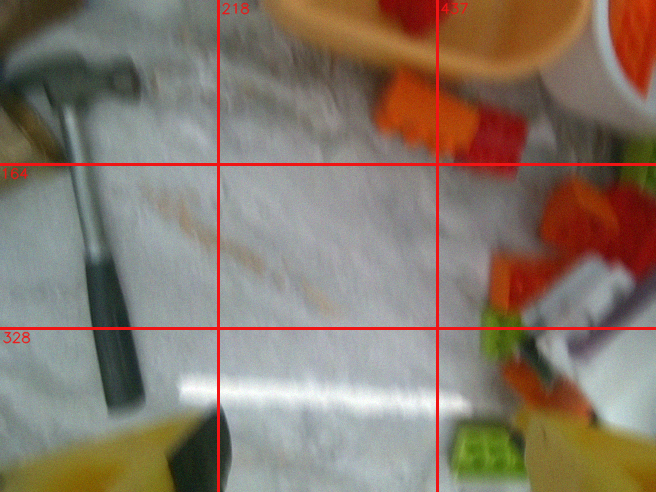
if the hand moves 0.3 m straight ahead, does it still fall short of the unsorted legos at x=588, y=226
Nope.

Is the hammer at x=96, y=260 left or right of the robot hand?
left

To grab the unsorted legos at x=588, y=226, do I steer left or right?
right

